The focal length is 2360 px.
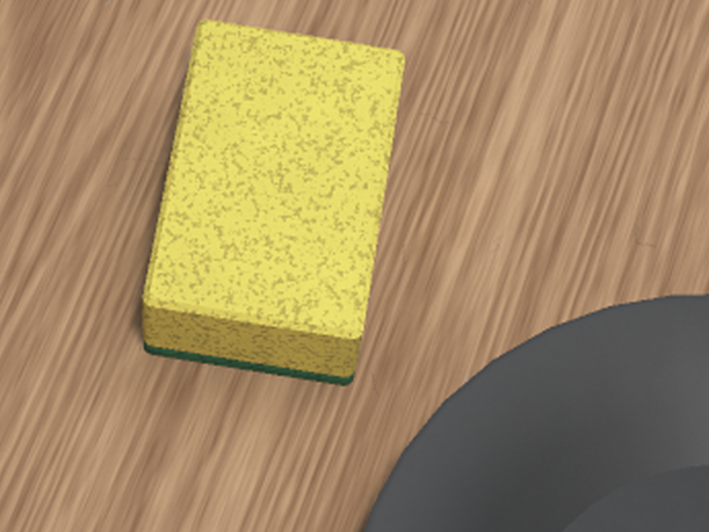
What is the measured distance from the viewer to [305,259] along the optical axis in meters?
0.739

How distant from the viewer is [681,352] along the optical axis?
760 millimetres

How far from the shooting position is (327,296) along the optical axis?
0.733 metres

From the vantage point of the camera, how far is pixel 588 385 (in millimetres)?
754

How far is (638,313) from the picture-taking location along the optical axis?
2.493 feet

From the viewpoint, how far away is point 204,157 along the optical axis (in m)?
0.752

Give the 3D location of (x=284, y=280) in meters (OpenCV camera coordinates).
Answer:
(-0.022, 0.004, 0.735)

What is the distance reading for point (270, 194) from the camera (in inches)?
29.45

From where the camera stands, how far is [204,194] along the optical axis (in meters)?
0.746

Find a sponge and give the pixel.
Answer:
(272, 204)
